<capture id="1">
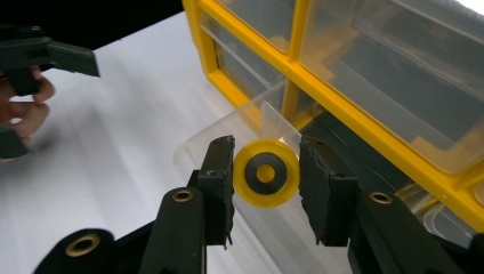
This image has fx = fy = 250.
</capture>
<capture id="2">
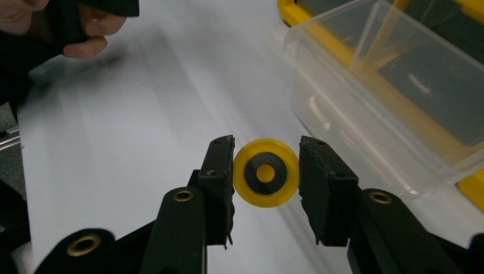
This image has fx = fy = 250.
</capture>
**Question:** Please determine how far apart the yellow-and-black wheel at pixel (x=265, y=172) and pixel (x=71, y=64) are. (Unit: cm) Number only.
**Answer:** 31.3

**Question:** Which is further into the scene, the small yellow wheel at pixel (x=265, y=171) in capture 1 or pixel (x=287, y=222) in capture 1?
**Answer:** pixel (x=287, y=222) in capture 1

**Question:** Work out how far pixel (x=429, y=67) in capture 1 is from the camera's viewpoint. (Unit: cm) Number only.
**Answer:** 10.6

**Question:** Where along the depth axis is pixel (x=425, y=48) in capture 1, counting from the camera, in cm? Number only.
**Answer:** 10.3

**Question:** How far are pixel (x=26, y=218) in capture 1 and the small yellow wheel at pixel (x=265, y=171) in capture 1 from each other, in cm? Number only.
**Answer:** 28.9

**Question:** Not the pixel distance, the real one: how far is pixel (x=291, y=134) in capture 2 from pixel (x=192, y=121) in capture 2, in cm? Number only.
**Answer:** 9.7

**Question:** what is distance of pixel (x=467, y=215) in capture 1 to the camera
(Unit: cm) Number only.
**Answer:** 12.3

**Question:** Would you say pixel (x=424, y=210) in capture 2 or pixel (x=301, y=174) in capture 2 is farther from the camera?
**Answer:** pixel (x=424, y=210) in capture 2

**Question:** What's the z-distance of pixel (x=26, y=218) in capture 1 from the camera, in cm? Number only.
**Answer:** 25.2

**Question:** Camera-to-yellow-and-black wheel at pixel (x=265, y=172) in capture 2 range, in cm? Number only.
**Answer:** 8.7

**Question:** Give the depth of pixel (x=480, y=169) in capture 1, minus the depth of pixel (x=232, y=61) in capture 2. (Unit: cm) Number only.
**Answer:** -17.2

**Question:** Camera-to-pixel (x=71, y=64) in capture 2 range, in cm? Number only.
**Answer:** 29.5

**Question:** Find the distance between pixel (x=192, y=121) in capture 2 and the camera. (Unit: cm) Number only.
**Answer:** 24.5

